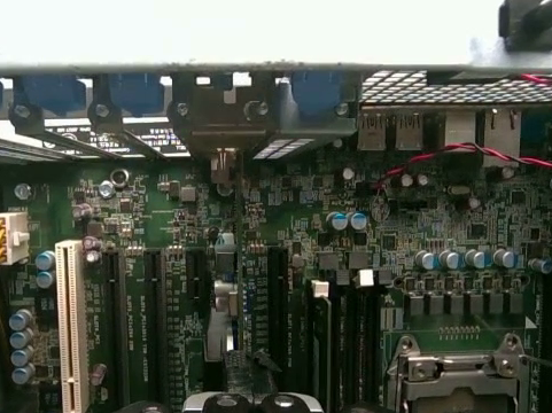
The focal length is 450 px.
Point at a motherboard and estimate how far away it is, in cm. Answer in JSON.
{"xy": [366, 278], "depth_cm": 21.2}
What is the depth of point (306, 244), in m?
0.229
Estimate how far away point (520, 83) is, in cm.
15.4
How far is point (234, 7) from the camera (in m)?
0.074
